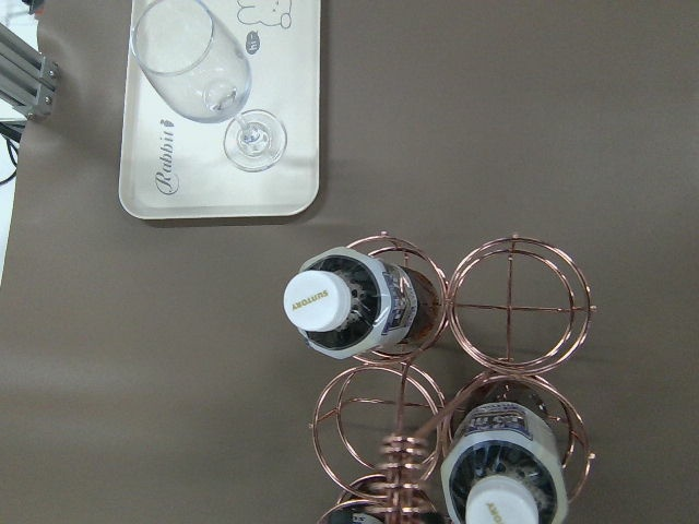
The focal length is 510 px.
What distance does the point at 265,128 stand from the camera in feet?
1.810

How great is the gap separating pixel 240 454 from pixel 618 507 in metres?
0.358

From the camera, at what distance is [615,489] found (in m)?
0.462

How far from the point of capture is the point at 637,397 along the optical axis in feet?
1.547

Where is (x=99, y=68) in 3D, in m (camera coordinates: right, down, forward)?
(-0.293, -0.231, 0.593)

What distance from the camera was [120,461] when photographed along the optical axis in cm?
52.4

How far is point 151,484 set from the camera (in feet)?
1.694

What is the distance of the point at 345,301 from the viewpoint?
0.977ft

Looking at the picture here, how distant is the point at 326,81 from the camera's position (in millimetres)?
557

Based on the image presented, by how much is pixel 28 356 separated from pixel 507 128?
567 mm

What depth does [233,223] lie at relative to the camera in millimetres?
545

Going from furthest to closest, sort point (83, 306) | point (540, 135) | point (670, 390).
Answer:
point (83, 306)
point (540, 135)
point (670, 390)

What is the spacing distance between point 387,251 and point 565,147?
20.8 centimetres

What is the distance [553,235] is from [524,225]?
0.094ft

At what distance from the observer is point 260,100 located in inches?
22.10

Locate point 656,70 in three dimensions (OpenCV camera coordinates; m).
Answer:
(0.312, -0.198, 0.513)

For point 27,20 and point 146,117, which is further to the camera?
point 27,20

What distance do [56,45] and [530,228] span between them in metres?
0.586

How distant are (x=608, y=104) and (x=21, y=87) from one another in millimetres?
619

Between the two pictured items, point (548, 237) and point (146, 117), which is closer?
point (548, 237)

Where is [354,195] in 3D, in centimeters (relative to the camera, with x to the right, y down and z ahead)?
(0.5, -7.3, 53.4)

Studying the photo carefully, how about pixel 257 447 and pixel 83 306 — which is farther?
pixel 83 306

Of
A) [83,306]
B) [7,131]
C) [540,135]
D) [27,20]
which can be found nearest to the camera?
[540,135]
